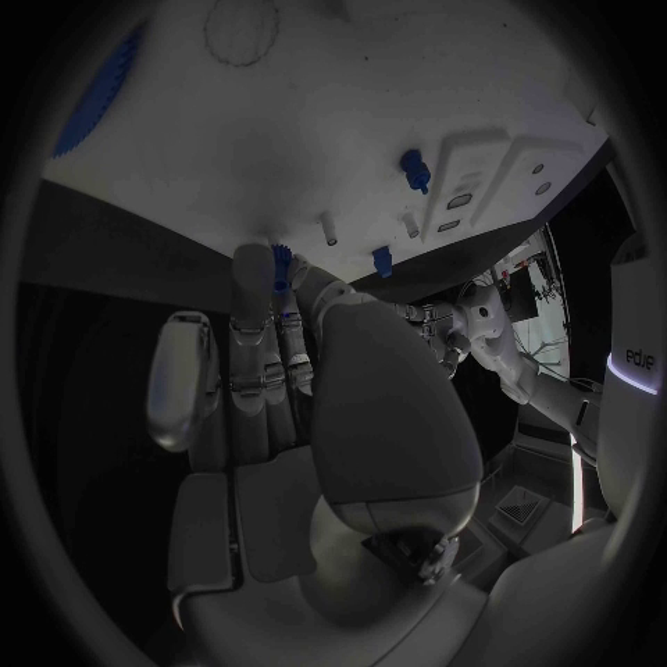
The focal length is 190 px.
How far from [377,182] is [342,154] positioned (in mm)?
35

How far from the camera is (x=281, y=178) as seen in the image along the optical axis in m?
0.09

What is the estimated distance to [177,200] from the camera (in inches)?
2.67

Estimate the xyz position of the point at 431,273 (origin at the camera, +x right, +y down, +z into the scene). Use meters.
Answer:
(0.212, -0.099, 0.342)

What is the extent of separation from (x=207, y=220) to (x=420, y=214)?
16.8 cm

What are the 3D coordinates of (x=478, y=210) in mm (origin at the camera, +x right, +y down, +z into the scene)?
(157, -102, 141)

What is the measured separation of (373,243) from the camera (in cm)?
18.0

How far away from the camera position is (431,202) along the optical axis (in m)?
0.12

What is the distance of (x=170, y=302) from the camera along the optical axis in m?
0.15

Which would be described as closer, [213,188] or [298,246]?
[213,188]

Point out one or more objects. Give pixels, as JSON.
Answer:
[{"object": "small blue peg", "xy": [282, 266]}]

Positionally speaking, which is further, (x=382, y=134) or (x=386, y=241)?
(x=386, y=241)

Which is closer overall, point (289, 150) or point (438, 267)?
point (289, 150)

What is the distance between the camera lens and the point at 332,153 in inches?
3.11

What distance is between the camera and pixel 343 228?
14.5 centimetres

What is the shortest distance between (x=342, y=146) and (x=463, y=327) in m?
0.32

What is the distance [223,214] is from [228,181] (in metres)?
0.02

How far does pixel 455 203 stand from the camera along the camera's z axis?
12.3cm
